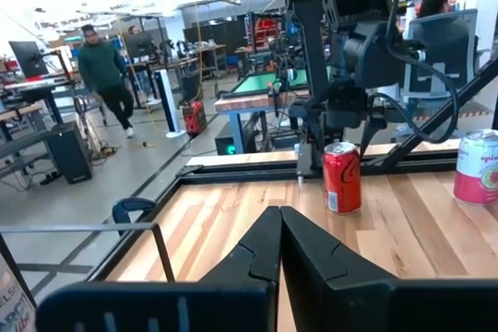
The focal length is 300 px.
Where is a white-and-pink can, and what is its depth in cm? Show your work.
Pixel: (484, 143)
Endpoints: (476, 203), (486, 130)
Size in the image = √((486 - 476)² + (203 - 130)²) = 74 px
Physical size ≈ 12.6 cm
Distance = focal length · physical size / size in the image = 300 · 12.6 / 74 = 51.1 cm
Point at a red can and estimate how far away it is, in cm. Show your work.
Pixel: (340, 153)
Endpoints: (340, 142), (343, 213)
Size in the image = √((343 - 340)² + (213 - 142)²) = 71 px
Physical size ≈ 13.1 cm
Distance = focal length · physical size / size in the image = 300 · 13.1 / 71 = 55.4 cm
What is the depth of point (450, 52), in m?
2.069
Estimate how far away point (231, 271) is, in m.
0.061
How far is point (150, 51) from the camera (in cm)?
463.4
